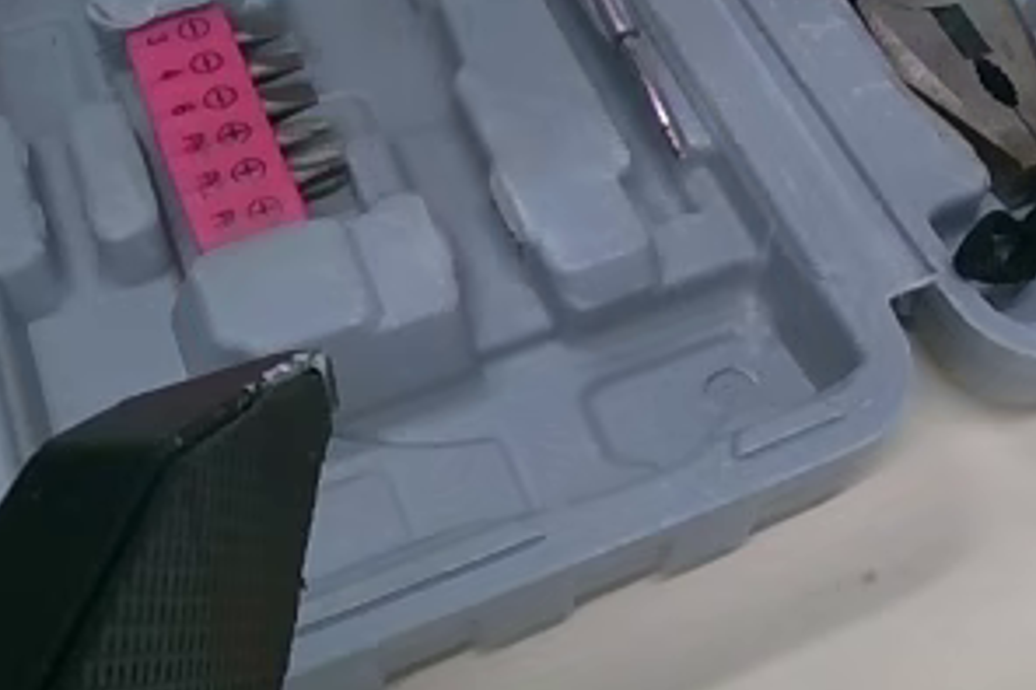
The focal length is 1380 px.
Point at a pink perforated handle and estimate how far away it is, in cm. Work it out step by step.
Position in the image: (225, 166)
Endpoints: (157, 149), (261, 108)
Size in pixels = √((261 - 157)² + (149 - 108)²) = 112 px
Physical size ≈ 1.6 cm
Depth = focal length · physical size / size in pixels = 1380 · 1.6 / 112 = 19.7 cm
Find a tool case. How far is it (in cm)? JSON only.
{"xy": [607, 345], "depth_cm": 19.1}
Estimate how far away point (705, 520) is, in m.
0.169
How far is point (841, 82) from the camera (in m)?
0.213
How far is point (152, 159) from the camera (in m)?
0.204
